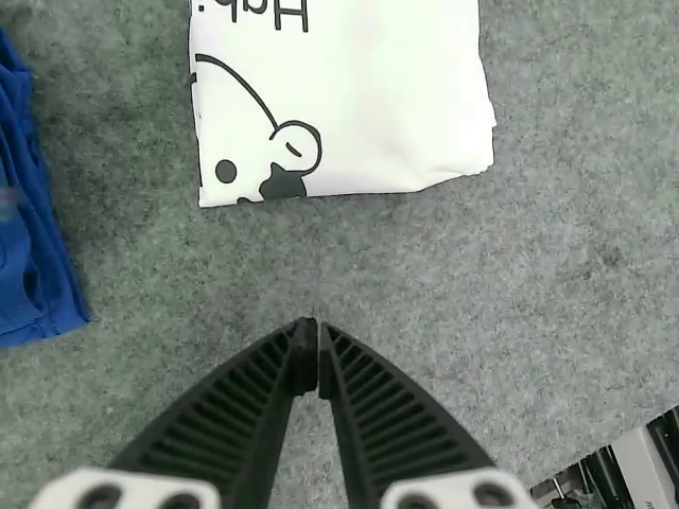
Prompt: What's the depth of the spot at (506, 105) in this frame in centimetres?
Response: The camera is 27.1 cm from the spot at (506, 105).

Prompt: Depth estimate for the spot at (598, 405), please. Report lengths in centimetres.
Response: Its depth is about 28.3 cm.

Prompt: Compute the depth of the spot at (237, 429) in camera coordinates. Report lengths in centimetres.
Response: It's about 9.2 cm away.

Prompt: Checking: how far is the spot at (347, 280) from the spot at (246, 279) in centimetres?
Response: approx 5.2 cm

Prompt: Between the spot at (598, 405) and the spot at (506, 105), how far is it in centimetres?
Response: 18.3 cm or so.

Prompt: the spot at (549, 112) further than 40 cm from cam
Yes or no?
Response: No

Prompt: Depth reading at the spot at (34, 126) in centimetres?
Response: Roughly 21.9 cm.

